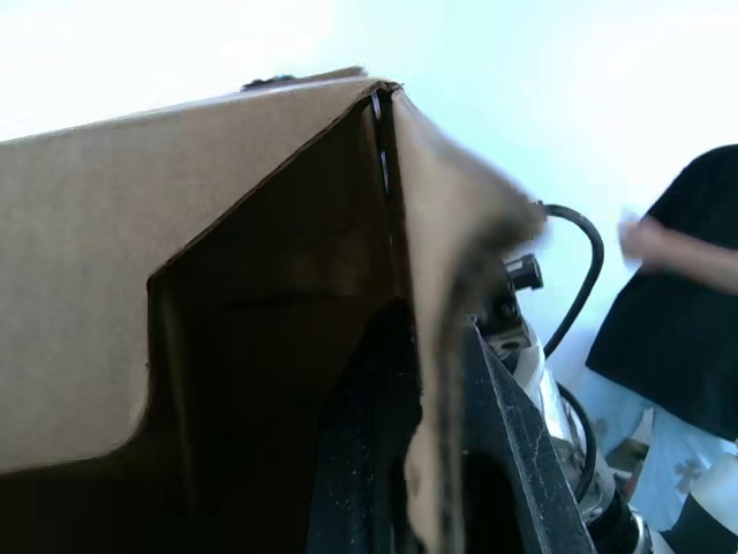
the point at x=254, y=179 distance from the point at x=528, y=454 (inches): 2
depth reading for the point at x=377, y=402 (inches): 3
